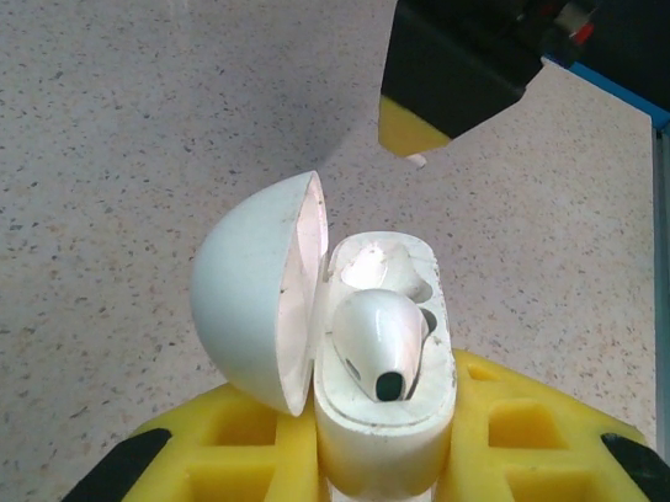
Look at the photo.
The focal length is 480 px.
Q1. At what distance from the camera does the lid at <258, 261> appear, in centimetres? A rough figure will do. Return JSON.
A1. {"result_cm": 6}

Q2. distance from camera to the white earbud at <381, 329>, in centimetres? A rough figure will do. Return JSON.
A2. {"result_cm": 6}

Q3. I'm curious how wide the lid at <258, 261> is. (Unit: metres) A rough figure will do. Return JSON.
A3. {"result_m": 0.02}

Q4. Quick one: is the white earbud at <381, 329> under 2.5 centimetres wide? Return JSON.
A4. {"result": true}

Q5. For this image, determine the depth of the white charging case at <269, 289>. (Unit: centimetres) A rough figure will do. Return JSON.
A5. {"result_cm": 6}

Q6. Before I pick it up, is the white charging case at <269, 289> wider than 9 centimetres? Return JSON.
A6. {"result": false}

